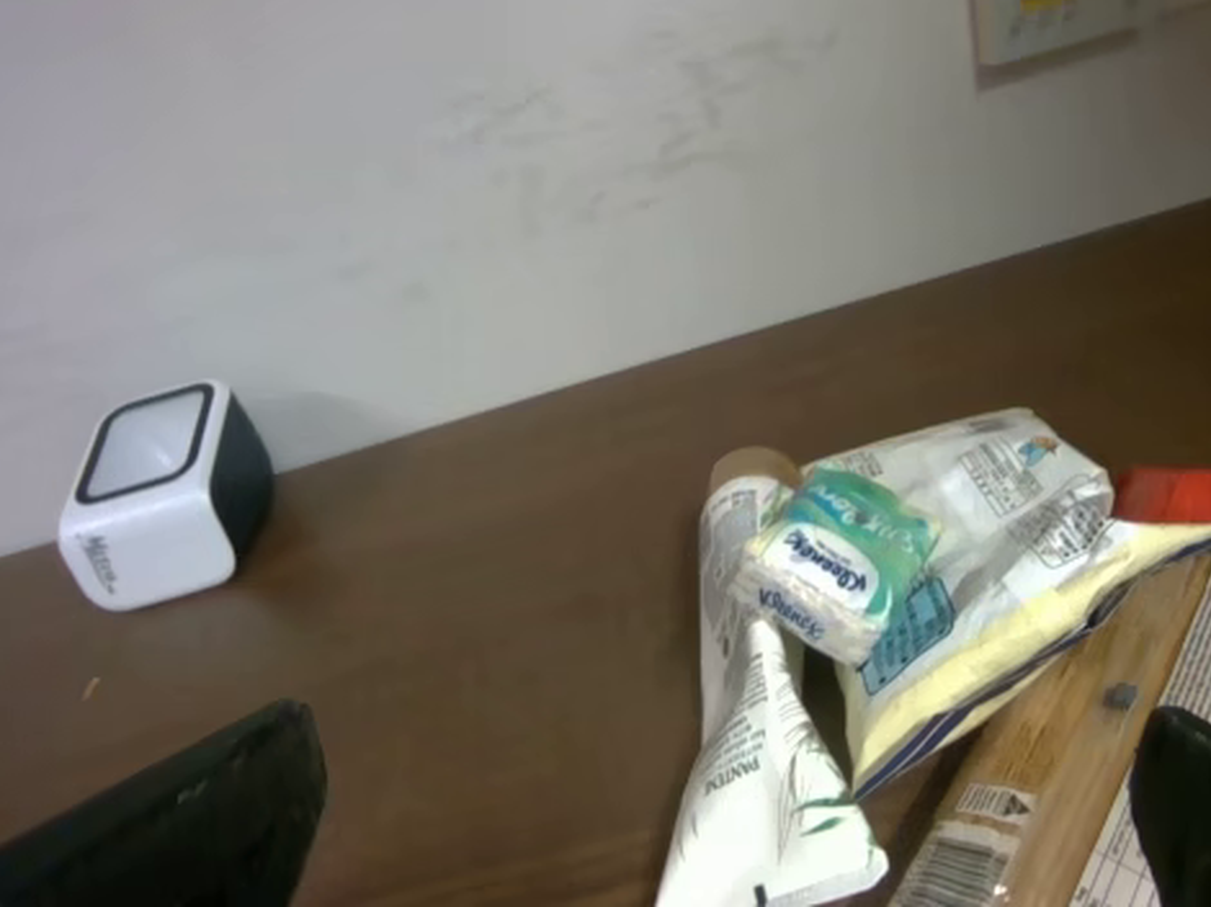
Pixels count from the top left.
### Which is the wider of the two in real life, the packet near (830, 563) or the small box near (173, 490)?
the small box

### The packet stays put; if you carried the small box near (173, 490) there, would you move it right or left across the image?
right

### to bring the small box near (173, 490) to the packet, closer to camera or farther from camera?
closer

